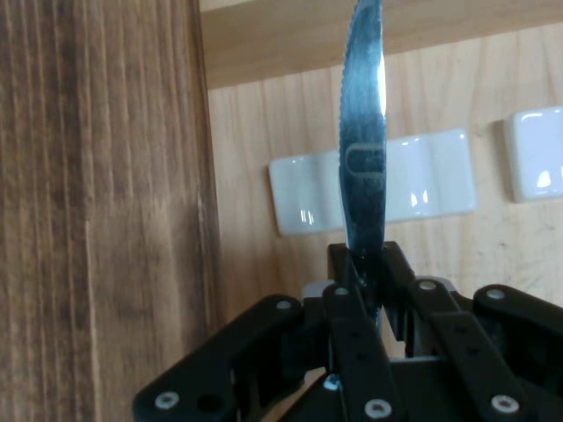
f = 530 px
the serrated blade @ [362, 132] camera range: 170 millimetres
camera proximity pixel [490, 389] vs pixel [534, 358]: pixel [490, 389]
pixel [193, 363] vs pixel [307, 95] nearer camera: pixel [193, 363]
more distant of pixel [36, 292] / pixel [541, 217]: pixel [541, 217]
lens-to-pixel [162, 174] distance: 204 millimetres
d(the serrated blade @ [362, 132], pixel [36, 292]): 143 millimetres
Euclidean pixel [307, 95]–pixel [490, 389]: 231 millimetres
